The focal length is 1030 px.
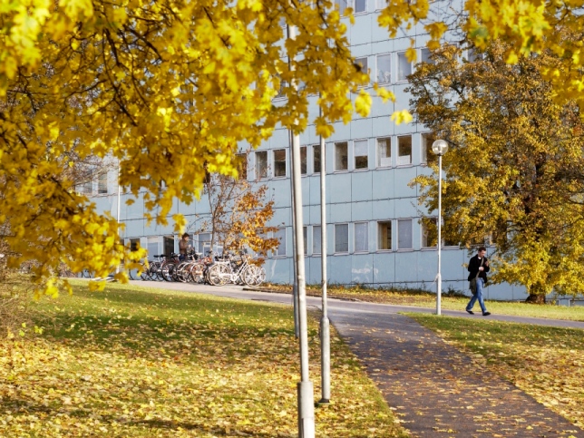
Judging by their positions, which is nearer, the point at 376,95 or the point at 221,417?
the point at 376,95

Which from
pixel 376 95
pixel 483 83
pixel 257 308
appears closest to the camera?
pixel 376 95

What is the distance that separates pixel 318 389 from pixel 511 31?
7921mm

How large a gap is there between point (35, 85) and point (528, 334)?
597 inches

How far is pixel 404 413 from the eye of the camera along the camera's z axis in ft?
34.9

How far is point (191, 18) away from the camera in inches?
229

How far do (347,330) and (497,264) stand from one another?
1822 centimetres

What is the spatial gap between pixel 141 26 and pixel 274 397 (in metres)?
6.09

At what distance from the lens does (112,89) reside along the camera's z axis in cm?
729

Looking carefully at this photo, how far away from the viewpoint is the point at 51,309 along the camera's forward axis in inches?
785

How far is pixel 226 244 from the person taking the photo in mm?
44352

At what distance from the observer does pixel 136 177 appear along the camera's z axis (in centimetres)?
596

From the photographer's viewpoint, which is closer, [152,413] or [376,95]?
[376,95]

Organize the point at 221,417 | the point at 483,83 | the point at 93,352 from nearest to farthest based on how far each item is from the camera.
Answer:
the point at 221,417 → the point at 93,352 → the point at 483,83

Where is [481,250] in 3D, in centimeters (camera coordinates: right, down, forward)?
(480, 81, 2625)

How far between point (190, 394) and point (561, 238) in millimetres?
22383

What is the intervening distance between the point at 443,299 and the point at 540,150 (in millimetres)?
6333

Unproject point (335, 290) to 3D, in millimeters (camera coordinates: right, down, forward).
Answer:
(1731, 2820, 40673)

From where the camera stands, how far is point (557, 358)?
53.9 feet

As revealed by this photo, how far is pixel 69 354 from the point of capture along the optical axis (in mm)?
14738

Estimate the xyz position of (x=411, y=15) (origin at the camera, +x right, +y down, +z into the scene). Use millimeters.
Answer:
(685, -1167, 5940)

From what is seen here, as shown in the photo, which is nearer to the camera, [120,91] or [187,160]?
[187,160]

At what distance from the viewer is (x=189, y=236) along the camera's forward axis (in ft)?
138
